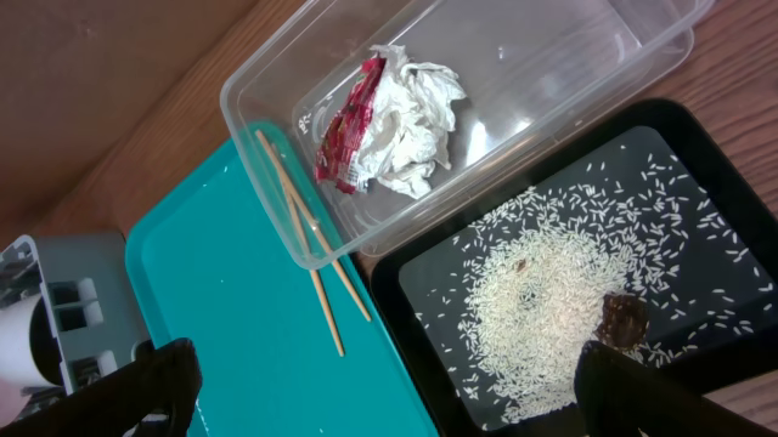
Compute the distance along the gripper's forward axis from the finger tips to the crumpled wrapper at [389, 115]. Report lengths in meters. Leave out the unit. 0.271
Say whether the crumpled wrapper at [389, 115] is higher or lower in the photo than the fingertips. higher
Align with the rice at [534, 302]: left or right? right
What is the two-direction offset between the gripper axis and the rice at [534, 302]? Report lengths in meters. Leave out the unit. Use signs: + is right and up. 0.122, -0.130
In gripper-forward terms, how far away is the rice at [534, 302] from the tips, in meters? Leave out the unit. 0.197
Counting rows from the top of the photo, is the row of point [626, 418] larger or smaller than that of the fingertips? larger
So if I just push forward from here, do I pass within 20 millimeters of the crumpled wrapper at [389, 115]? yes
